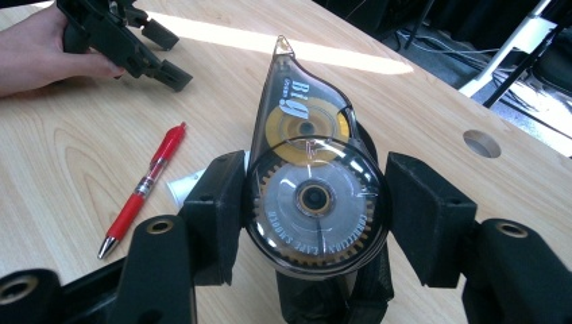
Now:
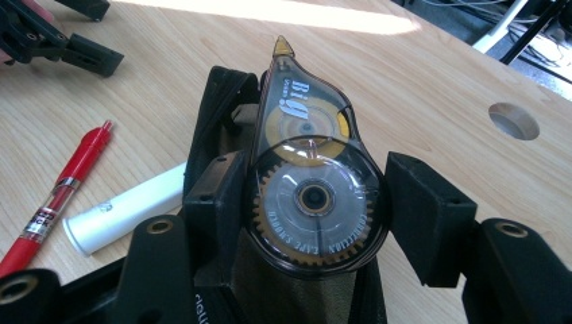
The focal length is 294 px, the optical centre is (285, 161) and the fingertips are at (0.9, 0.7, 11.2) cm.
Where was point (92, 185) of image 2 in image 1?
[174, 167]
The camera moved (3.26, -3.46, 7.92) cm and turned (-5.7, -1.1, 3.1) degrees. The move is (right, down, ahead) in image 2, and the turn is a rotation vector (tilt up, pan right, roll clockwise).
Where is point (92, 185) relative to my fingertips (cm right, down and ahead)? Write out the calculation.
In image 1: (174, 167)
Lens distortion: small
Without the rotation = (174, 167) rotated by (5.7, 1.1, -3.1) degrees = (180, 144)
Shift in x = 180 - 92 = 88 px
Pixels from centre = 180 - 285 = -105 px
Depth = (focal length × move right - pixels from centre × move ahead) / shift = (294 × 3.26 - (-105) × 7.92) / 88 = (958.44 - (-831.6)) / 88 = 1790.04 / 88 = 20.3 cm
Right of the camera ≈ -13.5 cm
Down from the camera ≈ 1.7 cm
Offset = (right, down, depth) - fingertips = (-13.5, 1.7, 20.3) - (0.9, 0.7, 11.2) = (-14.4, 1.0, 9.1) cm
Between the fingers? no
